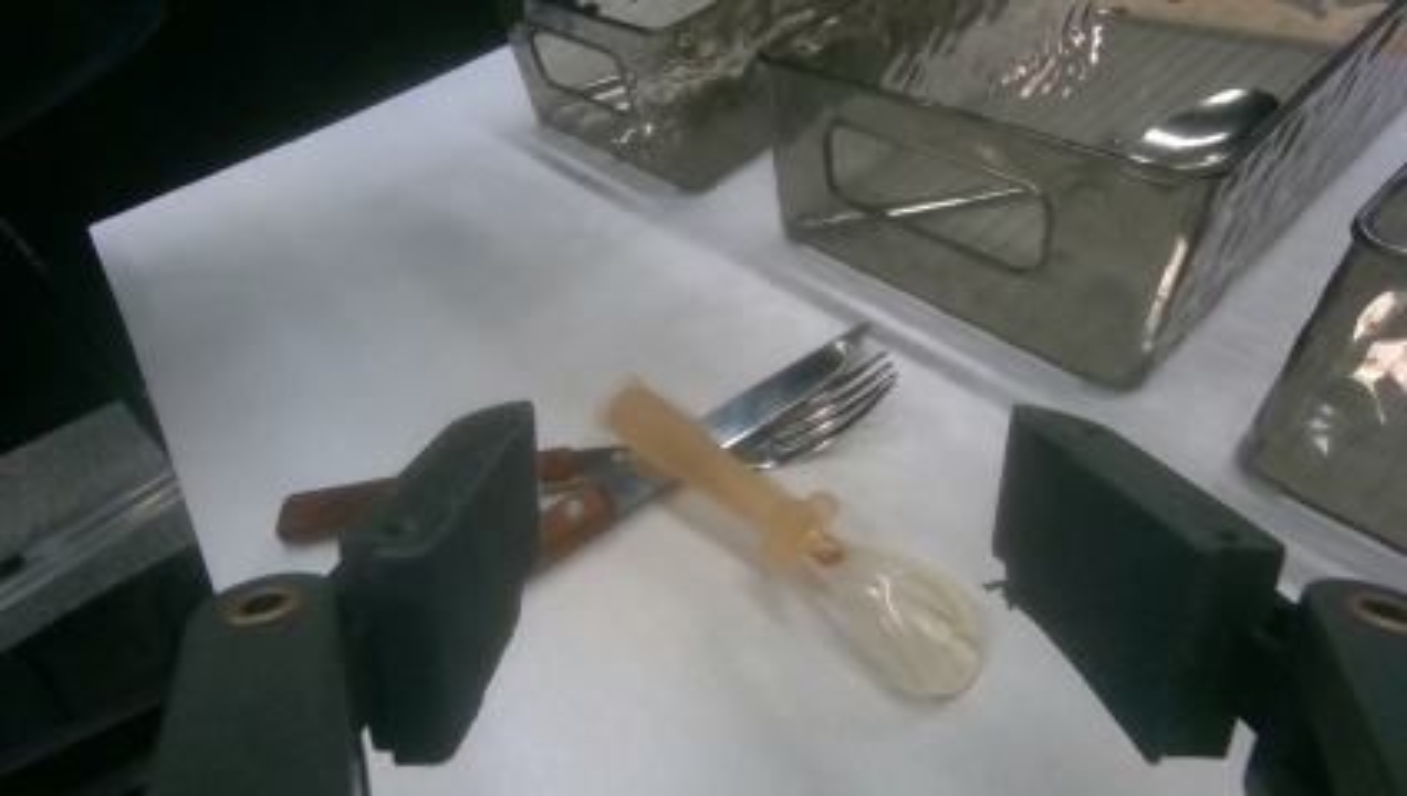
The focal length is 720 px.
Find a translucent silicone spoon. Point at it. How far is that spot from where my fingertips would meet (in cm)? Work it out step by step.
Where the fingertips would meet: pixel (759, 440), depth: about 11.2 cm
Translucent silicone spoon: pixel (907, 618), depth: about 18.2 cm
Forward = object depth - fingertip depth = 18.2 - 11.2 = 7.0 cm
Right of the fingertips: about 4.3 cm
Down from the fingertips: about 4.9 cm
Distance = sqrt(forward^2 + right^2 + down^2) = sqrt(7.0^2 + 4.3^2 + 4.9^2) = 9.6 cm
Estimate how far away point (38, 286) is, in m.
1.05
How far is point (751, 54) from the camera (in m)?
0.32
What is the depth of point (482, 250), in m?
0.34
